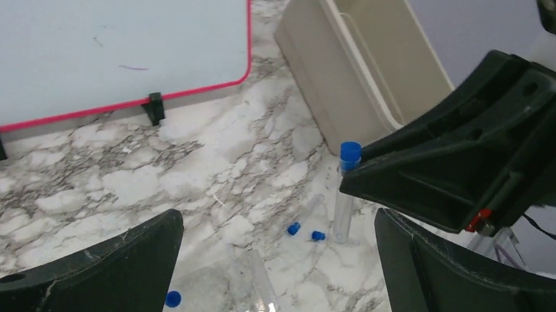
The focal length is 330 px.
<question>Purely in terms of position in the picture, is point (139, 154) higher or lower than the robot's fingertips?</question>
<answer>higher</answer>
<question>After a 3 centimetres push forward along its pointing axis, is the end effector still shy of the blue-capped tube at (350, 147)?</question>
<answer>yes</answer>
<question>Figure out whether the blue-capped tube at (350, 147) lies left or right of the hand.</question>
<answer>right</answer>
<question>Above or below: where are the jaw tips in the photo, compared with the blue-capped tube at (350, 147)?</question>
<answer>below</answer>
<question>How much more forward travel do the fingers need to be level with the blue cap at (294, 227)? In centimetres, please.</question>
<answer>15.4 centimetres</answer>
